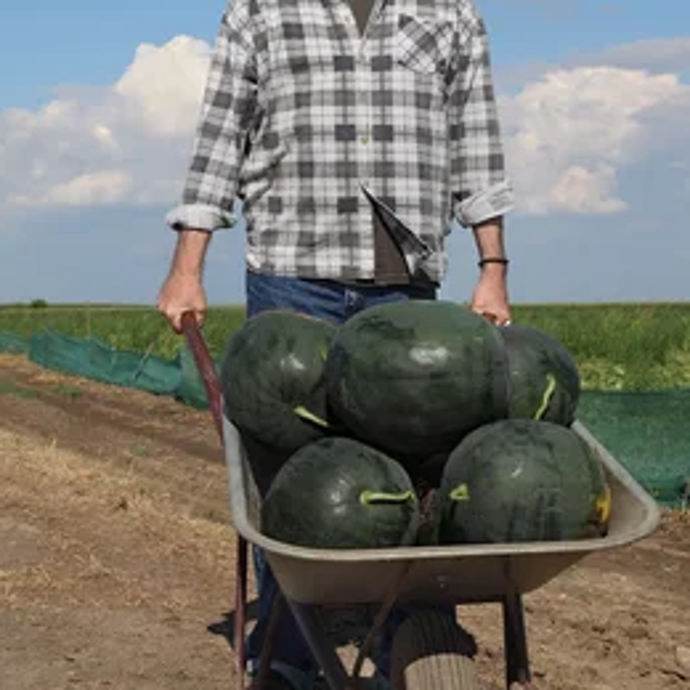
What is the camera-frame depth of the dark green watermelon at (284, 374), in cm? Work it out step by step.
Opposite edges: (282, 310), (282, 457)
Physical span parallel to the image plane ≈ 37.8 cm
Apparent span = 457 - 310 = 147 px
Focal length ≈ 1420 px
Distance from the camera = focal length × physical span / apparent span = 1420 × 37.8 / 147 = 365.1 cm
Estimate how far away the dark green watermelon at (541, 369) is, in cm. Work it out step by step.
Opposite edges: (540, 329), (540, 421)
Physical span parallel to the image plane ≈ 23.7 cm
Apparent span = 421 - 329 = 92 px
Distance from the camera = focal length × physical span / apparent span = 1420 × 23.7 / 92 = 365.8 cm
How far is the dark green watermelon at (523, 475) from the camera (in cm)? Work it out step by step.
Opposite edges: (436, 492), (611, 494)
Physical span parallel to the image plane ≈ 39.6 cm
Apparent span = √((611 - 436)² + (494 - 492)²) = 175 px
Distance from the camera = focal length × physical span / apparent span = 1420 × 39.6 / 175 = 321.3 cm
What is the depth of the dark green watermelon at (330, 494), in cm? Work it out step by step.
Opposite edges: (261, 505), (419, 505)
Physical span parallel to the image plane ≈ 36.1 cm
Apparent span = 419 - 261 = 158 px
Distance from the camera = focal length × physical span / apparent span = 1420 × 36.1 / 158 = 324.4 cm
